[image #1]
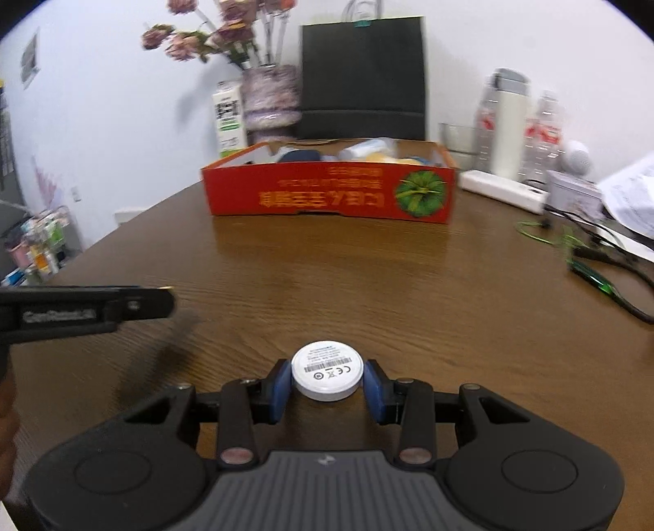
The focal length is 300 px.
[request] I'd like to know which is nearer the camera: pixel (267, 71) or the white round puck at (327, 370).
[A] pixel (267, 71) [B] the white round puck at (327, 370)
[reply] B
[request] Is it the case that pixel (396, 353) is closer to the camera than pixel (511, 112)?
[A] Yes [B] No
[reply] A
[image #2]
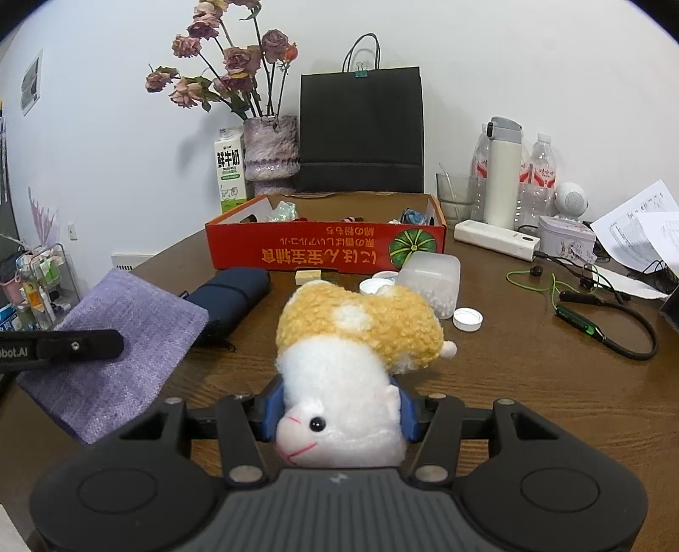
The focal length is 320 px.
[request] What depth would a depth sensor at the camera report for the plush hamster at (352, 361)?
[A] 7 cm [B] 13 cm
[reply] B
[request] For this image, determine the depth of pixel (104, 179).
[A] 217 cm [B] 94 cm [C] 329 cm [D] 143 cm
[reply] B
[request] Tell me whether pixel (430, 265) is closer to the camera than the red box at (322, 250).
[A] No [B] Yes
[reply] B
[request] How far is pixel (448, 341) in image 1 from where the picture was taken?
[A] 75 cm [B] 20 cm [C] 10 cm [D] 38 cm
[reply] B
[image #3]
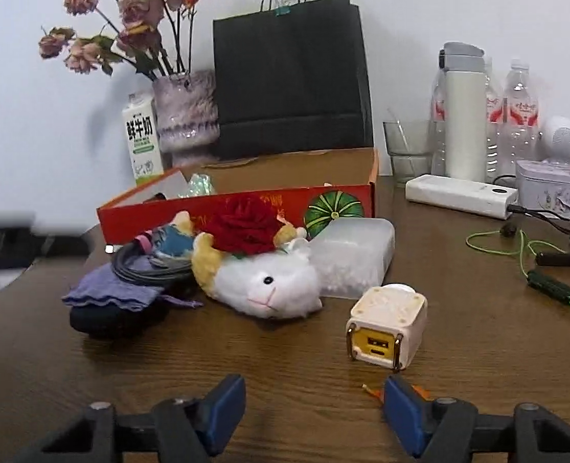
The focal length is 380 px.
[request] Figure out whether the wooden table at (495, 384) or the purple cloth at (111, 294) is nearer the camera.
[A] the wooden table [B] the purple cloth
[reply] A
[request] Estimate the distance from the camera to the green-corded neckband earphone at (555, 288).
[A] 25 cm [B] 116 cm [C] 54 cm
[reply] A
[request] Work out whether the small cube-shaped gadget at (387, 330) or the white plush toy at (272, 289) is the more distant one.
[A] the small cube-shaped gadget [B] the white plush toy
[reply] B
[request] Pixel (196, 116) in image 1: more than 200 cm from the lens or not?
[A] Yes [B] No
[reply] B
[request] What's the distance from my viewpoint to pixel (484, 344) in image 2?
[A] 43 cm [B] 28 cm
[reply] B
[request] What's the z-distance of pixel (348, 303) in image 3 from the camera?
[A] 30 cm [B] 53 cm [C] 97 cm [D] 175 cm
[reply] A
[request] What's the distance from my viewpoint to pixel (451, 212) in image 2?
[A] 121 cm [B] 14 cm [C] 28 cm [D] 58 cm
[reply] D
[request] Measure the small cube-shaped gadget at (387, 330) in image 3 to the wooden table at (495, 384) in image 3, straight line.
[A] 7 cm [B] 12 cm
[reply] A
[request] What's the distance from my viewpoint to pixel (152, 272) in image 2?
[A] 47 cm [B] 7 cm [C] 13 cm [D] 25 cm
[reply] A
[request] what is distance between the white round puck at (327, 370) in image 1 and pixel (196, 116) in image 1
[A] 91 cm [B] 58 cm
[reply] A
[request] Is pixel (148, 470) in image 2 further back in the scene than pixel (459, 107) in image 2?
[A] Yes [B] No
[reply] B
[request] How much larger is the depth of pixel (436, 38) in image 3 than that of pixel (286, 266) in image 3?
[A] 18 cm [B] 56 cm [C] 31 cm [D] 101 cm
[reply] C
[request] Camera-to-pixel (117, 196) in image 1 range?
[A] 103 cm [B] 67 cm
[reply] A
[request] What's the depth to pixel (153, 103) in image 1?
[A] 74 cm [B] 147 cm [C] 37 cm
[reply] A
